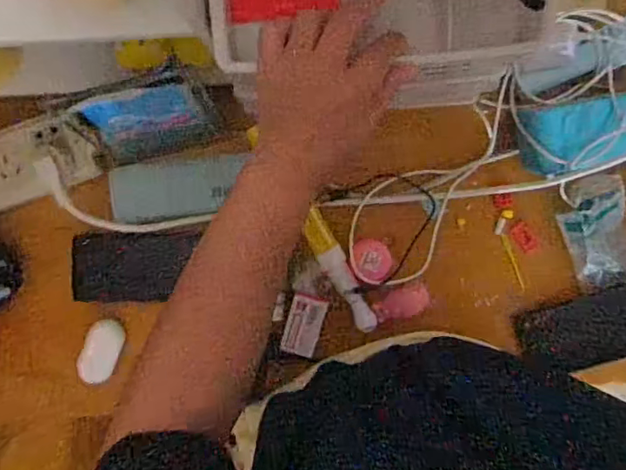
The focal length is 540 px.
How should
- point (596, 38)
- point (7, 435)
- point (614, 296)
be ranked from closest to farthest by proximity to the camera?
point (596, 38)
point (614, 296)
point (7, 435)

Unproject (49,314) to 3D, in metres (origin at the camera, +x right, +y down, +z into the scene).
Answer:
(-0.403, 0.120, 0.850)

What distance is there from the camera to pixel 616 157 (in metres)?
0.542

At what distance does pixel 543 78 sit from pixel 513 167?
11.9 centimetres

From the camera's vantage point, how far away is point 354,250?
589mm

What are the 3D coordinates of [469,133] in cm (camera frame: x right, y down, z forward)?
(18.7, -12.1, 63.3)

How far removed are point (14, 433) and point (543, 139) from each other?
2.624 ft

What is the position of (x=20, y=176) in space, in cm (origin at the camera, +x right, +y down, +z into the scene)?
(-30.8, -6.3, 57.8)

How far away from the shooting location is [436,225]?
590mm

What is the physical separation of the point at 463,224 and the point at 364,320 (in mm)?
156

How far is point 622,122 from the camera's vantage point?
529 mm

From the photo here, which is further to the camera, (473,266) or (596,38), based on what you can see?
(473,266)

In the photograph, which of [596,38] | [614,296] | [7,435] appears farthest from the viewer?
[7,435]

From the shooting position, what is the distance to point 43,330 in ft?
2.751

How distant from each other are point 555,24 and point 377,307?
346mm

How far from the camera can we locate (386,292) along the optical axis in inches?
23.65

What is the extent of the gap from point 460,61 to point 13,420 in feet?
2.542

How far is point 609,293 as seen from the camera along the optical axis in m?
0.607

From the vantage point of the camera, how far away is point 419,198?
1.947 feet

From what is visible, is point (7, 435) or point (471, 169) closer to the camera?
point (471, 169)

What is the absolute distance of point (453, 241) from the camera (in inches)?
24.12

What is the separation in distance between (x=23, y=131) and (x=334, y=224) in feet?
1.132
